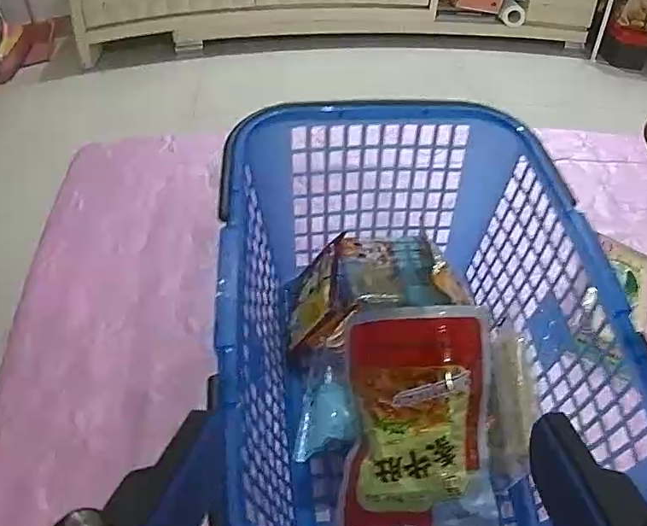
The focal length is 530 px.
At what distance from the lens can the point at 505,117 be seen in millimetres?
300

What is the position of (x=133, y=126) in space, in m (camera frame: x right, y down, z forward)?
(-0.499, -0.353, 1.269)

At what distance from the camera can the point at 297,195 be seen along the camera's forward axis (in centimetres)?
33.4

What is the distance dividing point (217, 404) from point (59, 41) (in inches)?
77.37

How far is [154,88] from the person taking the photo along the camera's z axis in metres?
1.384

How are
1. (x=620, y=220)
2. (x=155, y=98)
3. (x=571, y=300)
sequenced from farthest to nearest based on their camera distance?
(x=155, y=98) > (x=620, y=220) > (x=571, y=300)

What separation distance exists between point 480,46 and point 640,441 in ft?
5.462

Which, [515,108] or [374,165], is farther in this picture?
[515,108]

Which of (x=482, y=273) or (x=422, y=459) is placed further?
(x=482, y=273)

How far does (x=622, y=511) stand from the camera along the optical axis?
7.0 centimetres

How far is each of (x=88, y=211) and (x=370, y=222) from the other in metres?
0.251

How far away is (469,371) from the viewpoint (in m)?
0.236

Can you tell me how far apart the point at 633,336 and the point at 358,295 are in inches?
6.39

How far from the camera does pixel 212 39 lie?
1.577 meters

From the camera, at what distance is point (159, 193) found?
1.449 feet

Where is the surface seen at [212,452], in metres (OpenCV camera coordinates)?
(-0.025, 0.041, 0.107)

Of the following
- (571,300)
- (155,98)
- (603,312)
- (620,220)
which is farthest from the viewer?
(155,98)

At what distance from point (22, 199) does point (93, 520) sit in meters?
1.254

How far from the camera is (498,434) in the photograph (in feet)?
0.842

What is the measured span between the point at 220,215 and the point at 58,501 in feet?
0.656

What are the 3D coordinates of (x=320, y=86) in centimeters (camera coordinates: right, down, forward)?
(-1.4, -48.3, 137.9)

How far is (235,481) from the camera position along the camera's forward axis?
161mm

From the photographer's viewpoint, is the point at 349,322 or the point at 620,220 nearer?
the point at 349,322
